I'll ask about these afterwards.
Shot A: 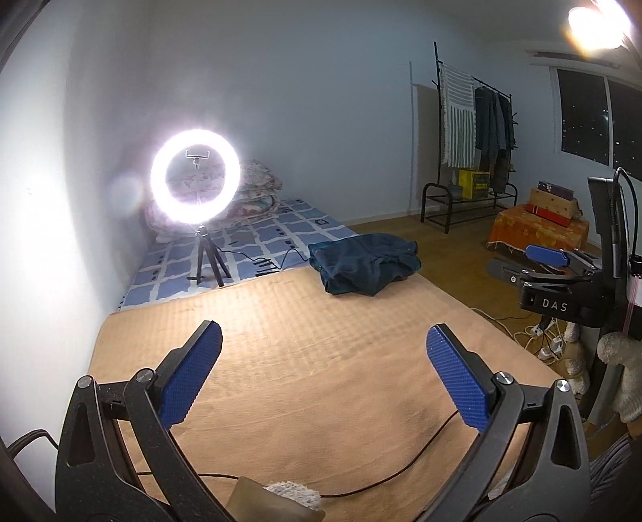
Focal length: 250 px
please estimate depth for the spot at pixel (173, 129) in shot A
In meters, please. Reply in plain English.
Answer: About 1.228 m.
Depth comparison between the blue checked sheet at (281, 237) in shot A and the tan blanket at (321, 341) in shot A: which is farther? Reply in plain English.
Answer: The blue checked sheet is more distant.
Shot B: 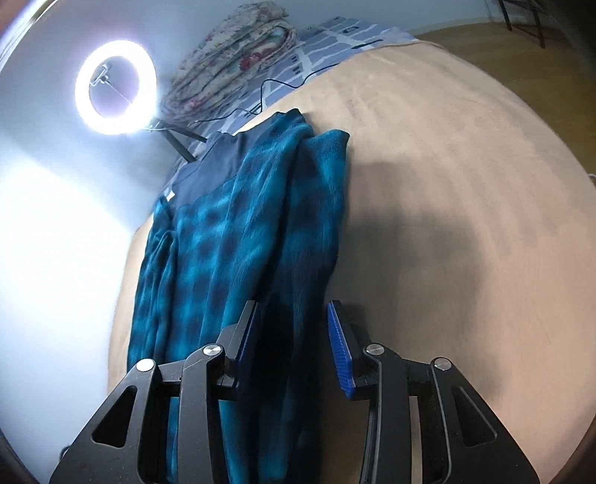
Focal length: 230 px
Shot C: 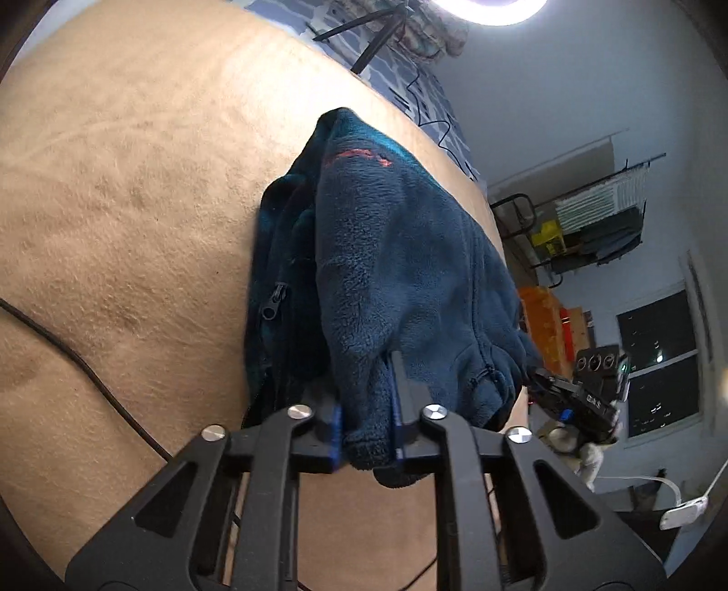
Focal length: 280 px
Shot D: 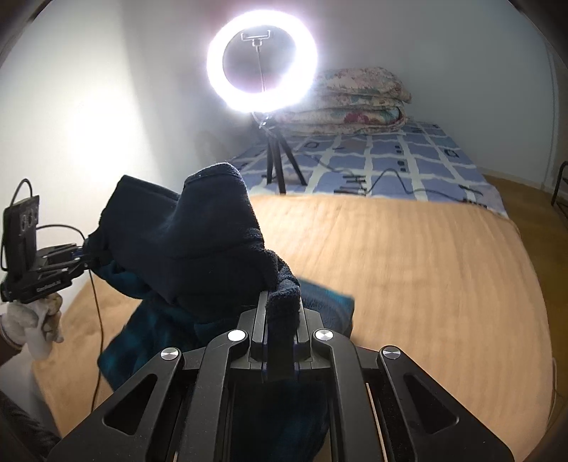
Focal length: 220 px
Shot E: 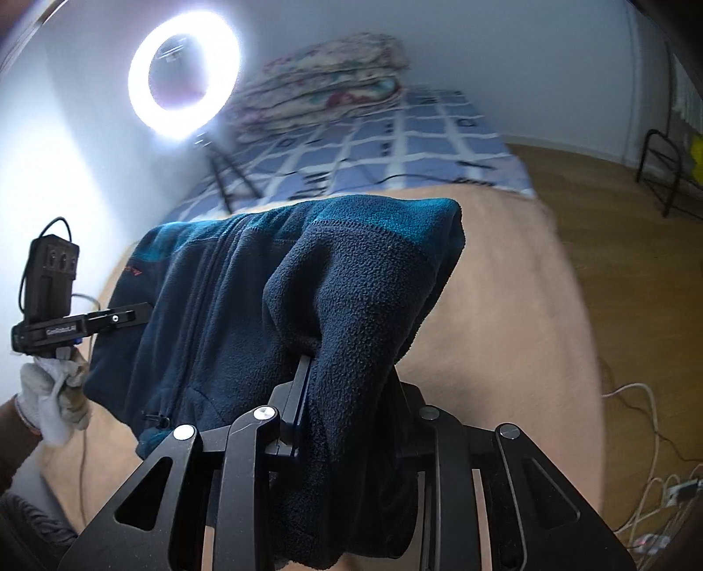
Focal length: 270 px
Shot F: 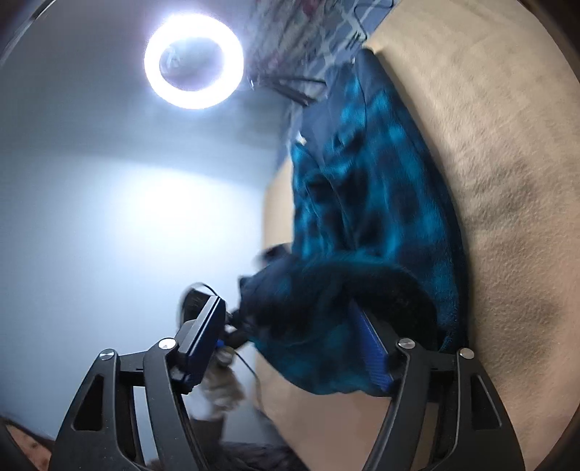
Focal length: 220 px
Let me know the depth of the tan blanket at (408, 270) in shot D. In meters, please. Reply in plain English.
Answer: 0.266 m from the camera.
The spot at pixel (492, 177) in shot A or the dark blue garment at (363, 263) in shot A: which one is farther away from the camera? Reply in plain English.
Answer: The spot at pixel (492, 177) in shot A is farther.
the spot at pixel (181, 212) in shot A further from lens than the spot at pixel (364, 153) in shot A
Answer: No.
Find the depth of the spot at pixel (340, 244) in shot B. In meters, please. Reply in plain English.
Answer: It's about 0.166 m away.
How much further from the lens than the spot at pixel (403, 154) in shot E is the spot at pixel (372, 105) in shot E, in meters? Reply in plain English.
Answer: by 0.236 m
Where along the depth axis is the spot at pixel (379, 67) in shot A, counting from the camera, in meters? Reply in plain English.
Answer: The depth is 1.777 m.
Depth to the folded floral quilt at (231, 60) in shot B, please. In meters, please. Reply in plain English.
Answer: Close to 0.679 m.
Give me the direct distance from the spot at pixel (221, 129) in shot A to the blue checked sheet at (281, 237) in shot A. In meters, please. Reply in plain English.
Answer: They're about 0.963 m apart.
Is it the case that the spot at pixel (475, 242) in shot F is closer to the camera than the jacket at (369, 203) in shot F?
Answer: Yes.
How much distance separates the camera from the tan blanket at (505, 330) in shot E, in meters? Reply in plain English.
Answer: Roughly 0.220 m.
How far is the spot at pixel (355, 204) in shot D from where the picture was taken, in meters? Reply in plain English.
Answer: It's 0.414 m away.
